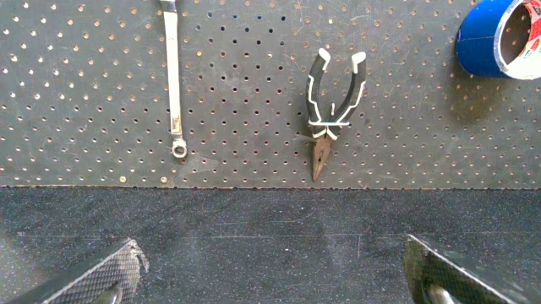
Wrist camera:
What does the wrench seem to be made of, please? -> Shiny metal
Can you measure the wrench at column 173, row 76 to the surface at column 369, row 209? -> 281 millimeters
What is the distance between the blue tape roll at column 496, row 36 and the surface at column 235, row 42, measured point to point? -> 259 millimeters
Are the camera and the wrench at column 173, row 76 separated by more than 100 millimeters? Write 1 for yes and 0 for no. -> 1
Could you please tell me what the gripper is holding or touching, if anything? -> The gripper doesn't appear to be holding anything.
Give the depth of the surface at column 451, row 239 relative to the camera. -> 306 millimeters
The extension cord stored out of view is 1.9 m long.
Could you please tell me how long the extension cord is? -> The extension cord is 1.9 m long.
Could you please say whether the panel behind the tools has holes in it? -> Yes, it does.
